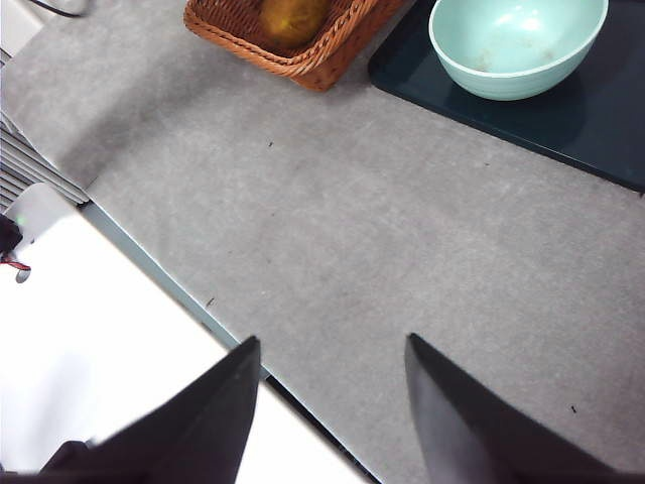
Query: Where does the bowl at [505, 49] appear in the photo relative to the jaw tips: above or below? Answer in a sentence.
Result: The bowl at [505, 49] appears above the jaw tips in the photo.
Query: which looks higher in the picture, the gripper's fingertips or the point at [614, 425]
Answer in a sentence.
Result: The gripper's fingertips are higher in the picture.
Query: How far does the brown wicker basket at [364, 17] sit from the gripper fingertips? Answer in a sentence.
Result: Measured at the fingertips, my distance to the brown wicker basket at [364, 17] is 35.4 centimeters.
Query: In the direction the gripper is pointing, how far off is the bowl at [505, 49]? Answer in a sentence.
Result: Depth-wise, along the approach, the bowl at [505, 49] lies in front of the fingers by 31.0 centimeters.
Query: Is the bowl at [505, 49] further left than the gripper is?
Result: nope
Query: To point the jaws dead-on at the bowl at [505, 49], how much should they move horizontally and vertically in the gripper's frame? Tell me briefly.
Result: It's 14.6 centimeters right and 8.3 centimeters up.
